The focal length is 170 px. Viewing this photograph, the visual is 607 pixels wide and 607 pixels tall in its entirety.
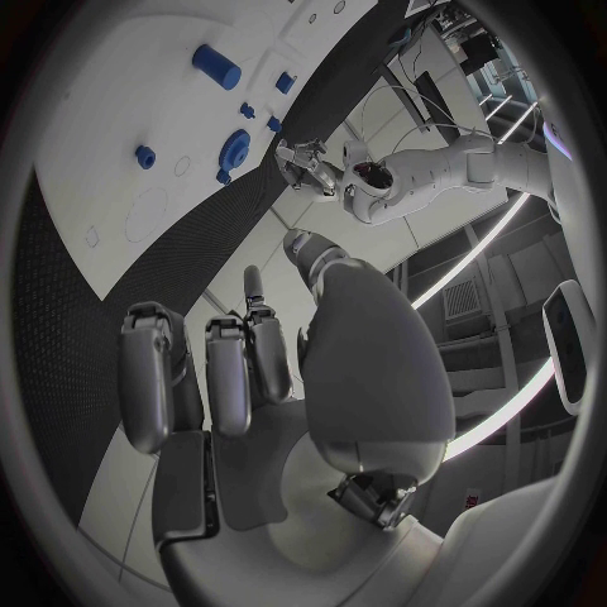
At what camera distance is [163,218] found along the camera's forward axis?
0.598ft

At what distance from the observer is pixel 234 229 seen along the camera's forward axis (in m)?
0.638

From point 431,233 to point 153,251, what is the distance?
184.5 centimetres

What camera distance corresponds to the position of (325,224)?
1371 millimetres

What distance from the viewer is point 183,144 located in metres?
0.131

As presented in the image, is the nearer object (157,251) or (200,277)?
(157,251)

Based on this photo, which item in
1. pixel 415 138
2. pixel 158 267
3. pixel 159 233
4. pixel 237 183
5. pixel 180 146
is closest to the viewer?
pixel 180 146

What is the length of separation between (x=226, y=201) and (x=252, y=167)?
94 mm

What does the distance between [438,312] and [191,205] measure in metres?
3.063

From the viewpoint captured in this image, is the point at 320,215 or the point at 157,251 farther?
the point at 320,215

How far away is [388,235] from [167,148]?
1.577m

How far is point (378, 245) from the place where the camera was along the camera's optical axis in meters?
1.384

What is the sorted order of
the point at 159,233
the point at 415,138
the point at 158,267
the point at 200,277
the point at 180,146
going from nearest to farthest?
the point at 180,146 < the point at 159,233 < the point at 158,267 < the point at 200,277 < the point at 415,138

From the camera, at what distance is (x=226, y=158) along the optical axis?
211 millimetres

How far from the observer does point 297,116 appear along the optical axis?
1.138 feet

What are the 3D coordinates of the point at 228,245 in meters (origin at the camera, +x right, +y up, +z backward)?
(-0.321, 0.210, -0.719)

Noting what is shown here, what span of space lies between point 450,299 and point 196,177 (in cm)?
280.1

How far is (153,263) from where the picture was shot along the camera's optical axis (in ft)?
0.751

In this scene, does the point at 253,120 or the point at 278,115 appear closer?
the point at 253,120

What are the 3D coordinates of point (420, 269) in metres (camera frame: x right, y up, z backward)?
(2.538, 0.567, -3.015)

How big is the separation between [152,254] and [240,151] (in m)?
0.195

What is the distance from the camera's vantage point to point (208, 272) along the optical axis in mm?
671

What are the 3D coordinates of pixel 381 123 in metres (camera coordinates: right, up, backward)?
(0.648, 1.141, -0.963)
